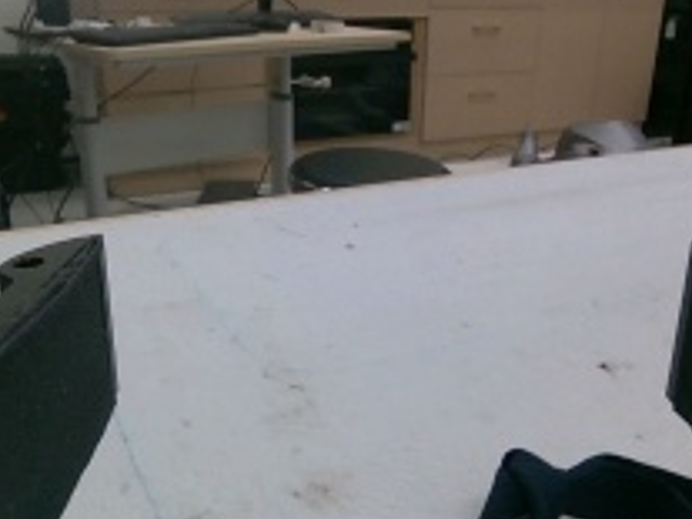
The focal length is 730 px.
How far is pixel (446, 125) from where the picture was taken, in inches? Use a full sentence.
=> The range from the camera to pixel (446, 125) is 125.1in.
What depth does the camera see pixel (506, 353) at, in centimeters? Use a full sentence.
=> The camera sees pixel (506, 353) at a depth of 28.5cm.
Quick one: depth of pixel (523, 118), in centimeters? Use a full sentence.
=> The distance from the camera to pixel (523, 118) is 333.3cm.
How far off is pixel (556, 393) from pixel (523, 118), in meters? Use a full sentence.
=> The real-world distance between pixel (523, 118) and pixel (556, 393) is approximately 3.235m.
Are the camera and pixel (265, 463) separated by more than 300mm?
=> No.
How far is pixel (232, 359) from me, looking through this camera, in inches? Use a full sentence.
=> The distance between the lens and pixel (232, 359) is 10.8in.
